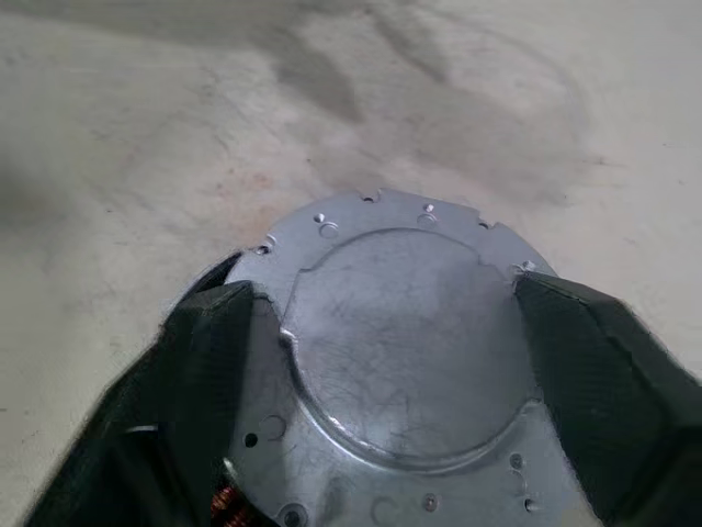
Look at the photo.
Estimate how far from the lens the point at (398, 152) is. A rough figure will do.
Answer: about 18 cm
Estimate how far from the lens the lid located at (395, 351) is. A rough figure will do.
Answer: about 9 cm
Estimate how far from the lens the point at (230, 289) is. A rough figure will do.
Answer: about 9 cm
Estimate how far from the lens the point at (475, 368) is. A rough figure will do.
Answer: about 9 cm
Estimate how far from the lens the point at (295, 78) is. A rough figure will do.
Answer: about 20 cm
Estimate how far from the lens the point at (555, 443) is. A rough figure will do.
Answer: about 9 cm
